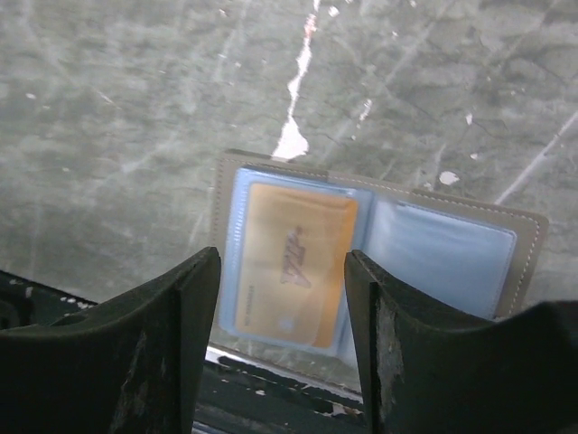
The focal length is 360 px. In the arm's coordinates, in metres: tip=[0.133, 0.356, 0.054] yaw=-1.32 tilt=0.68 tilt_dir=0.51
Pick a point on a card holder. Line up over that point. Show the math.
Card holder: at (466, 252)
Where the gripper would land: (304, 231)
Gap right in the picture ≈ 0.078 m
Gap up in the picture ≈ -0.003 m
Picture right, in the arm's axes = (cos(yaw), sin(yaw)) = (cos(-1.32), sin(-1.32)) = (0.248, -0.969)
Picture up, in the arm's axes = (-sin(yaw), cos(yaw)) = (0.969, 0.248)
Move = gap right × picture right + gap up × picture up = 0.078 × (0.248, -0.969) + (-0.003) × (0.969, 0.248) = (0.016, -0.076) m
New position = tip + move = (0.133, 0.356) + (0.016, -0.076) = (0.149, 0.280) m
Length of the move = √(0.016² + (-0.076)²) = 0.078 m
Lined up already (within 0.02 m)? 0.078 ≥ 0.02, so no
